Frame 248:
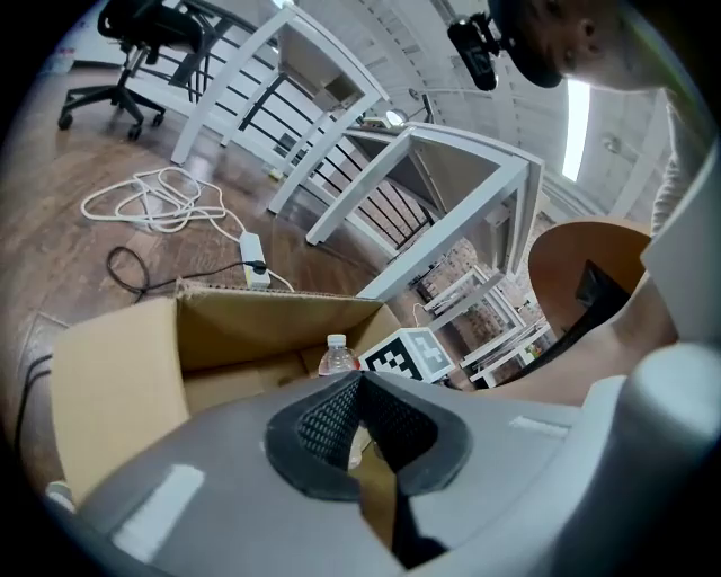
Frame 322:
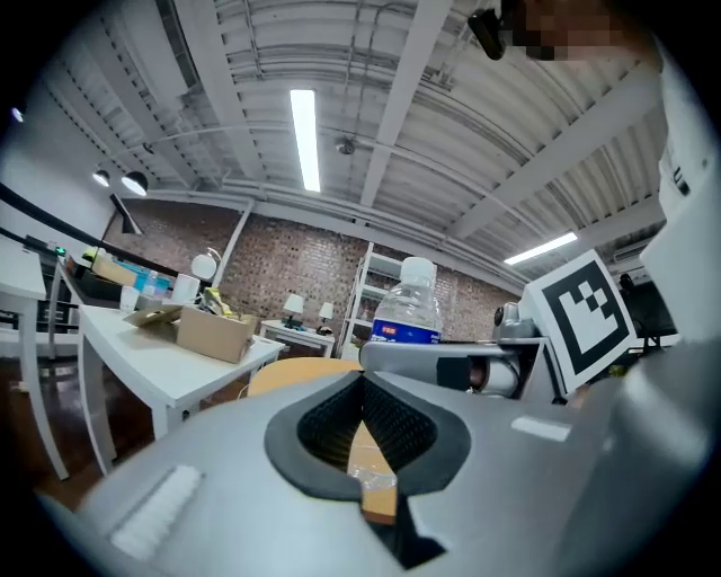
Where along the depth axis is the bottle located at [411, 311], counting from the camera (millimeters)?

approximately 132 millimeters

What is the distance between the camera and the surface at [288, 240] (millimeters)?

approximately 2569 millimeters

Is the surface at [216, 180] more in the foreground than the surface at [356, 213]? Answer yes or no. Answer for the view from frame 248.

yes

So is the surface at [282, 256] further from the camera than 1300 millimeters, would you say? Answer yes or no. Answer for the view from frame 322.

yes

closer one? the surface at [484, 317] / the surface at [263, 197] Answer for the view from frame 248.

the surface at [263, 197]

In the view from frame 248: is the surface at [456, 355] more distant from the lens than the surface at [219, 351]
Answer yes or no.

yes

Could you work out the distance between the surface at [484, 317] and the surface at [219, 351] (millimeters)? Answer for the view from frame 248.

approximately 2620 millimeters

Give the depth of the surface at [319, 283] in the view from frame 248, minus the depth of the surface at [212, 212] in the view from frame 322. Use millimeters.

-1770 millimeters

